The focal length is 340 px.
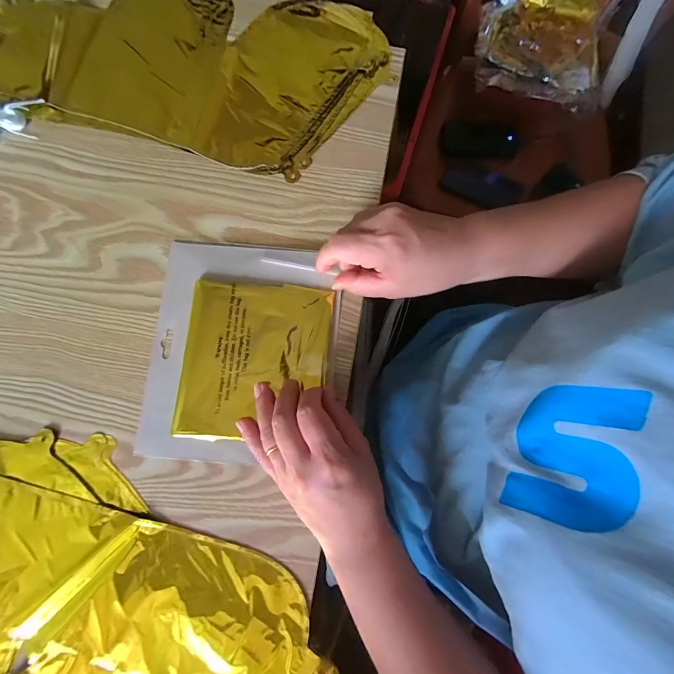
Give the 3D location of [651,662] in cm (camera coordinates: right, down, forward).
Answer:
(12.3, 12.8, 13.5)

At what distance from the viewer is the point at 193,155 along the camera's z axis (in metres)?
0.346

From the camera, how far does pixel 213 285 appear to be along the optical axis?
0.311 m

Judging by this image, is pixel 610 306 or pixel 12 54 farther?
pixel 12 54

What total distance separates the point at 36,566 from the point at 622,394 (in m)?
0.428

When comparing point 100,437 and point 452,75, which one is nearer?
point 100,437

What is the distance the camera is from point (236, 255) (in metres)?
0.323

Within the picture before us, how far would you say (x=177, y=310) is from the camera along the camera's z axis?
31.8 centimetres

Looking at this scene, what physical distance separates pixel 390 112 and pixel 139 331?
0.335 metres

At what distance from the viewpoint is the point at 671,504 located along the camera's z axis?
0.148 meters

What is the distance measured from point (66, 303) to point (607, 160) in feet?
3.668

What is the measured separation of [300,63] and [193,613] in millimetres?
526

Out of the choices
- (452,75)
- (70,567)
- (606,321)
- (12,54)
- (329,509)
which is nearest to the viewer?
(606,321)

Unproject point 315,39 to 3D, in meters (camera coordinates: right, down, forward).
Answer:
(-0.024, -0.322, 0.373)

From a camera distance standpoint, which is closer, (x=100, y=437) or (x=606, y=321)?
(x=606, y=321)

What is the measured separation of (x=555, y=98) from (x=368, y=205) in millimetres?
622

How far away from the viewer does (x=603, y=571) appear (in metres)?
0.155

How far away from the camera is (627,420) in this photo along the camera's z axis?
16.9 cm

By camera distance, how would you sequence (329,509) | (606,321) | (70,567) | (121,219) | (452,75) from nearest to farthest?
1. (606,321)
2. (329,509)
3. (70,567)
4. (121,219)
5. (452,75)

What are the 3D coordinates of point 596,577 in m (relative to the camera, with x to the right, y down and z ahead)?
(0.117, 0.109, 0.156)

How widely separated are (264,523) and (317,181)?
32.0cm

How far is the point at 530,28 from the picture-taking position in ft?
2.262

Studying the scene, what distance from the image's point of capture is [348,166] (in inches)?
13.72
